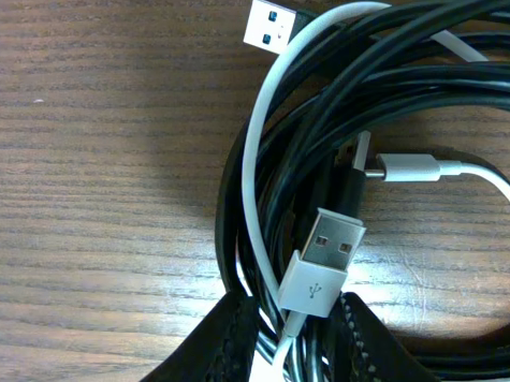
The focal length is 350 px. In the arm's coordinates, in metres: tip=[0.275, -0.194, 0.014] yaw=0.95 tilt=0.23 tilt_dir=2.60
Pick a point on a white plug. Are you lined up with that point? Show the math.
White plug: pixel (319, 259)
Where the gripper would land: (288, 312)
Offset right in the picture ~ 0.007 m
Offset up in the picture ~ 0.019 m
Picture right, in the arm's axes = (cos(yaw), sin(yaw)) = (cos(0.95), sin(0.95)) = (0.582, 0.813)
Picture up, in the arm's axes = (-sin(yaw), cos(yaw)) = (-0.813, 0.582)
Move = offset right * picture right + offset up * picture up = 0.007 * (0.582, 0.813) + 0.019 * (-0.813, 0.582) = (-0.011, 0.017) m
New position = tip + move = (0.275, -0.194) + (-0.011, 0.017) = (0.264, -0.177) m
Length of the move = sqrt((-0.011)**2 + 0.017**2) = 0.02025 m
Lined up (within 0.02 m)? 0.02025 >= 0.02, so no
